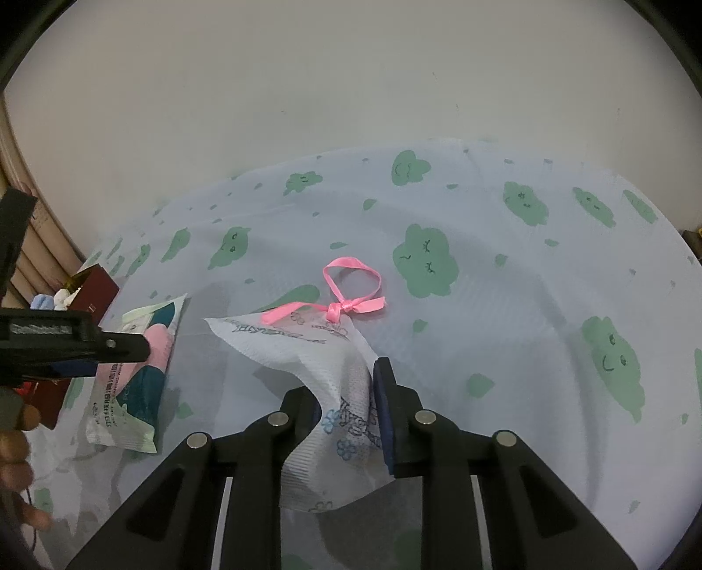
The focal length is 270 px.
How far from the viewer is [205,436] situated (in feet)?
0.214

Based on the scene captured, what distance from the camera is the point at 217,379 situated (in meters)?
0.138

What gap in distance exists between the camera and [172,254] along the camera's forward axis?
25.3 centimetres

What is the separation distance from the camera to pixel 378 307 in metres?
0.139

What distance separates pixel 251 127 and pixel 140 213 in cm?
31.2

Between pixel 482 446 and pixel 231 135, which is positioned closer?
pixel 482 446

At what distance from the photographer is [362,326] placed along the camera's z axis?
0.138m

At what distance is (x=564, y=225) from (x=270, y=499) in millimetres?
222

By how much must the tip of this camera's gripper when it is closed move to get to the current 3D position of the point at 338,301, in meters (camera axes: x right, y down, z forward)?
(-0.008, -0.035, 0.020)

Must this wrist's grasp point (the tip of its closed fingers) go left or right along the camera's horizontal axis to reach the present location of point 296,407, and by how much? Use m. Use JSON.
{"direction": "left", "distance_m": 0.019}

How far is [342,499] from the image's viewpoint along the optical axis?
70mm

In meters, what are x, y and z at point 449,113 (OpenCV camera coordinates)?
(0.117, -0.218, 0.246)

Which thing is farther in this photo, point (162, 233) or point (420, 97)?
point (162, 233)

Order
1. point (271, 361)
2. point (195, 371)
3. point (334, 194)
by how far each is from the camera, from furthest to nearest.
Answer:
point (334, 194), point (195, 371), point (271, 361)

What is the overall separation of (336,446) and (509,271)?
0.127 metres

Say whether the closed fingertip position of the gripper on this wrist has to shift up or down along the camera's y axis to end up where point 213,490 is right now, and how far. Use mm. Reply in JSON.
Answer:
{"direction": "down", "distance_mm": 17}

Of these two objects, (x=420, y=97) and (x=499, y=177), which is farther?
(x=420, y=97)

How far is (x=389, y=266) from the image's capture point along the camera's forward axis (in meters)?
0.161

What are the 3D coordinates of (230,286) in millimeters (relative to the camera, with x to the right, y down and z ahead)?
(-90, -9, 187)

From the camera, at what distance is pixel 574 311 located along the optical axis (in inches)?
4.12

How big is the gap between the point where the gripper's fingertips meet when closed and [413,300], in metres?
0.050

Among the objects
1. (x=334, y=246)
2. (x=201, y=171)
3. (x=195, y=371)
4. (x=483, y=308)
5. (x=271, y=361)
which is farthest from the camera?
(x=201, y=171)

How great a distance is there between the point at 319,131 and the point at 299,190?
0.101 m

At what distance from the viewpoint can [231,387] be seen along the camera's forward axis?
133mm

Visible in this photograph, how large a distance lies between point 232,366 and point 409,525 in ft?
0.406

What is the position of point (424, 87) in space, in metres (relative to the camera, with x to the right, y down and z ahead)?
(0.085, -0.241, 0.228)

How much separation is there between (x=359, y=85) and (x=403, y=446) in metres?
0.336
